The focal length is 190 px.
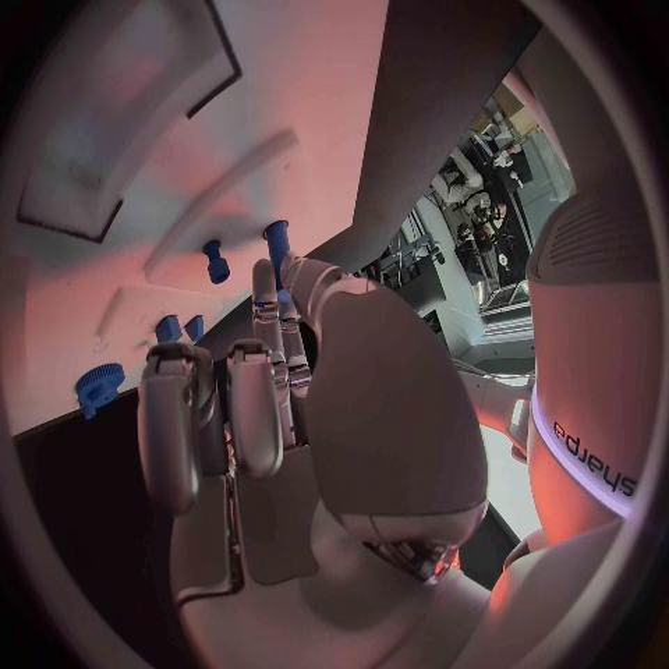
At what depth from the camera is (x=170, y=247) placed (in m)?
0.080

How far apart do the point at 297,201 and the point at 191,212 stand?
0.076 m

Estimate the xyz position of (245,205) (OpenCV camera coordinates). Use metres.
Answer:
(-0.049, -0.061, 0.095)

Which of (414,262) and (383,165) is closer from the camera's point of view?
(383,165)

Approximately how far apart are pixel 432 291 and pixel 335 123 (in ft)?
5.030

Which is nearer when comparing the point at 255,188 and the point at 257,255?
the point at 255,188

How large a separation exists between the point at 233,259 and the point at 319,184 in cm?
8.2

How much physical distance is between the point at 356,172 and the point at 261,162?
9.1 cm

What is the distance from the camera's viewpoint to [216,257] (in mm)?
102

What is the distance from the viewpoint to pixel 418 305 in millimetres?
1383

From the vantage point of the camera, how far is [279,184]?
0.324 feet

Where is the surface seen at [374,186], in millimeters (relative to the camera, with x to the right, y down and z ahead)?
(48, -128, 176)

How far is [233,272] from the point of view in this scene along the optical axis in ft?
0.501

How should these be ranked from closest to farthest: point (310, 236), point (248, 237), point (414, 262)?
point (248, 237) → point (310, 236) → point (414, 262)

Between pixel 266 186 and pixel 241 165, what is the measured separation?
2.3cm

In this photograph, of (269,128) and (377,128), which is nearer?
(269,128)

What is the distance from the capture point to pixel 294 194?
0.116m

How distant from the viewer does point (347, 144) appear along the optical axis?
0.100m

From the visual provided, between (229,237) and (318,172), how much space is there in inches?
2.76

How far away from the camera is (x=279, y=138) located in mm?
72

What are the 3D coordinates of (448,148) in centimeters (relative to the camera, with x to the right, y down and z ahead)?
(14.3, -17.9, 15.7)

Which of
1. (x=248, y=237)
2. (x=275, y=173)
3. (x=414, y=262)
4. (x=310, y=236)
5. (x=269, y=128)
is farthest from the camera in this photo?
(x=414, y=262)

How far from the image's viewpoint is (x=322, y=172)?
0.372 ft
